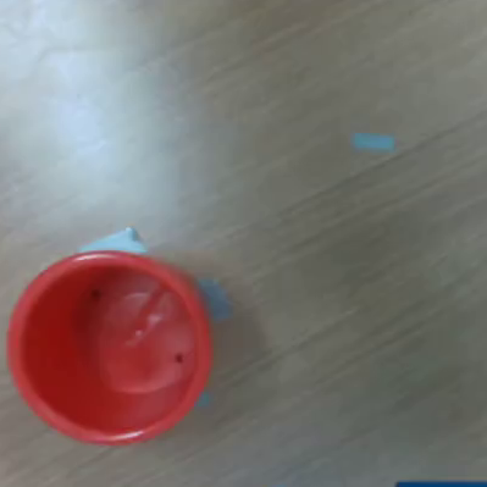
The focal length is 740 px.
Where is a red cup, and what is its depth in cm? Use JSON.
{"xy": [109, 338], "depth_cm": 42.4}
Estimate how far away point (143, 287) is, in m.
0.421
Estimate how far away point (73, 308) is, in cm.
41.2
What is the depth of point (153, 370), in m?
0.427
